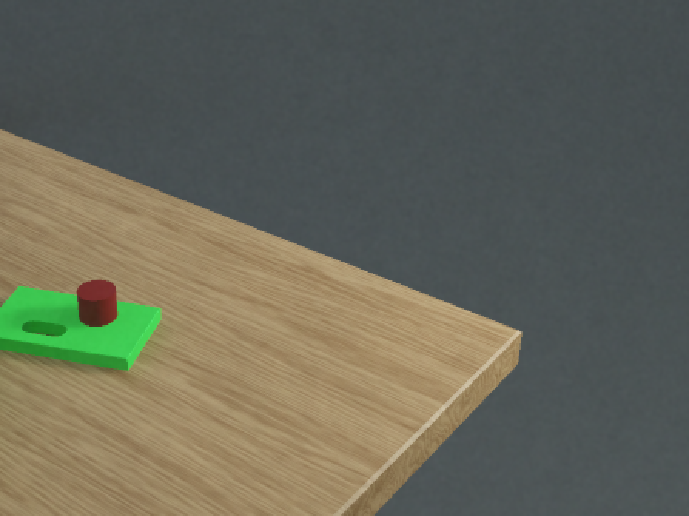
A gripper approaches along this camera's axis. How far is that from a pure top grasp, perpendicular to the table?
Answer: Approximately 59°
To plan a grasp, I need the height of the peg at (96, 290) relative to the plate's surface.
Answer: Approximately 2.0 centimeters
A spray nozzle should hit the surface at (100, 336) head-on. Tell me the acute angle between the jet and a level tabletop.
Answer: Approximately 90°
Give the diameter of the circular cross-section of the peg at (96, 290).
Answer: Approximately 2.6 centimeters
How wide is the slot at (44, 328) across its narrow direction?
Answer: Approximately 1.4 centimeters
